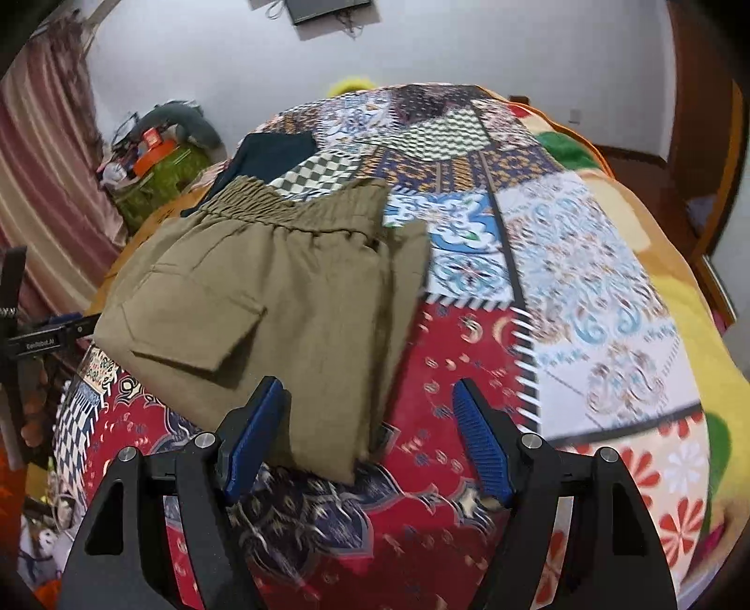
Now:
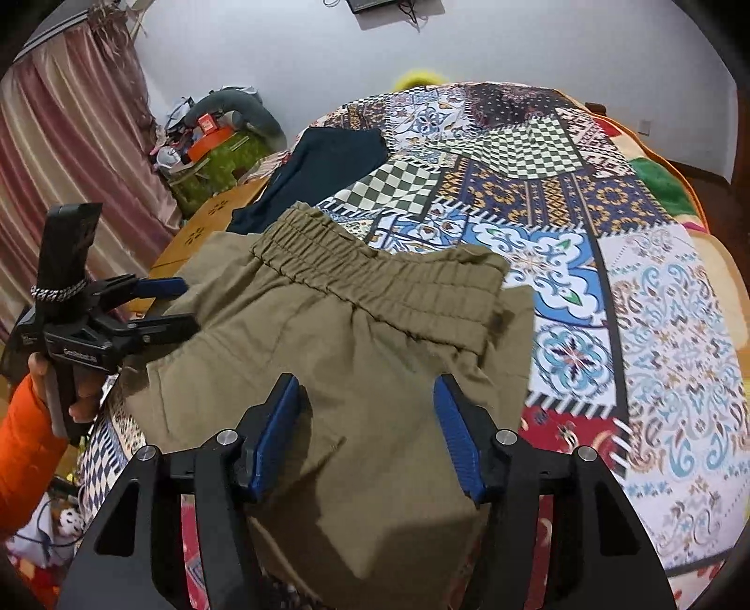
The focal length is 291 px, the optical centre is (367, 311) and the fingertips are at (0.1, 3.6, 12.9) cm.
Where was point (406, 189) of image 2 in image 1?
[330, 174]
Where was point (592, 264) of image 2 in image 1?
[490, 211]
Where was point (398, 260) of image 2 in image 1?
[311, 202]
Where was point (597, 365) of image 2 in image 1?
[493, 276]
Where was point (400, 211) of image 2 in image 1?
[324, 191]
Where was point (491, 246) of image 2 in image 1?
[399, 207]
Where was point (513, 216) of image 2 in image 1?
[422, 188]
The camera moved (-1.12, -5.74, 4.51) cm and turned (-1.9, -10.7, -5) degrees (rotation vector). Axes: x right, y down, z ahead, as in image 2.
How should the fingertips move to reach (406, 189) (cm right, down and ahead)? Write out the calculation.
Same point in image 1: (330, 174)
Lens distortion: too large to triangulate
Estimated depth ≈ 31.7 cm
Right of the camera ≈ 4.6 cm
Down from the camera ≈ -14.2 cm
From the fingertips = (right, down, depth) - fingertips = (4.6, -14.2, 31.7) - (0.1, 3.6, 12.9) = (4.5, -17.8, 18.8) cm
Is that point where the fingertips would close? no
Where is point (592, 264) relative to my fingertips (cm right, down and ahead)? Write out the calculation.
Same point in image 1: (490, 211)
Lens distortion: significant, but it mostly cancels in the depth
With the camera's turn undone = (490, 211) rotated by (1.9, 10.7, 5) degrees = (573, 203)
Parallax in y = 203 - 264 = -61 px
Pixels from centre = 203 - 311 = -108 px
Depth = (focal length × move down - pixels from centre × move ahead) / parallax = (291 × (-5.74) - (-108) × 4.51) / (-61) = (-1670.34 - (-487.08)) / (-61) = -1183.26 / (-61) = 19.4 cm
Right of the camera ≈ 19.6 cm
Down from the camera ≈ -4.0 cm
From the fingertips = (right, down, depth) - fingertips = (19.6, -4.0, 19.4) - (0.1, 3.6, 12.9) = (19.5, -7.6, 6.5) cm
Is that point where the fingertips would close? no
